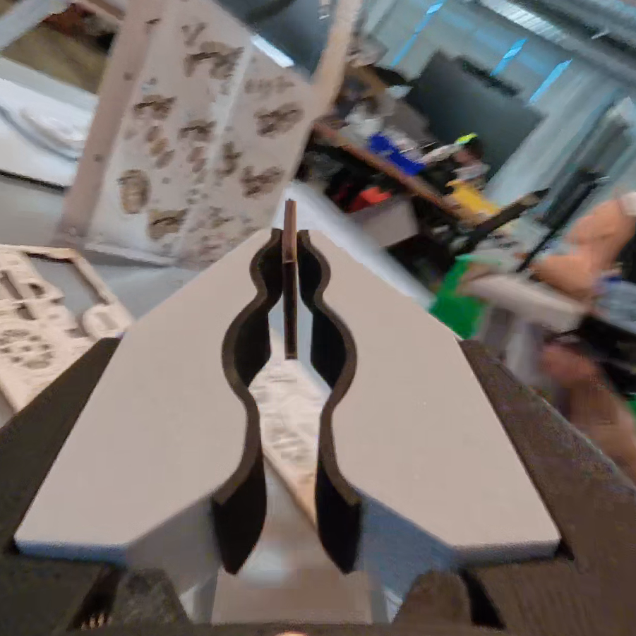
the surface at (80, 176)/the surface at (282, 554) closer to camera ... The surface at (282, 554)
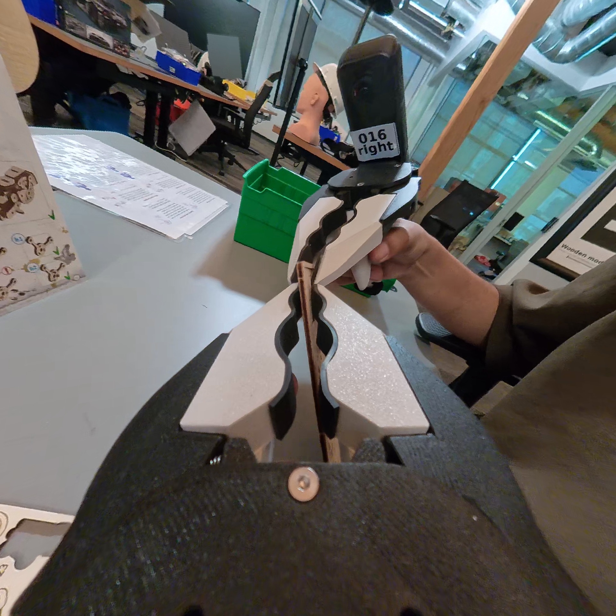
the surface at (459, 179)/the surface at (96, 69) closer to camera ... The surface at (96, 69)
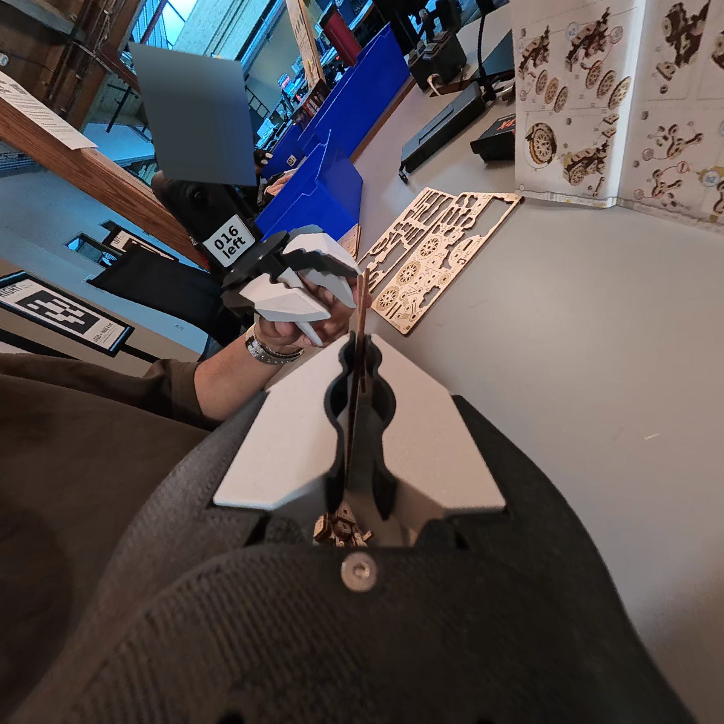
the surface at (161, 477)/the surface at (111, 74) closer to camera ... The surface at (161, 477)
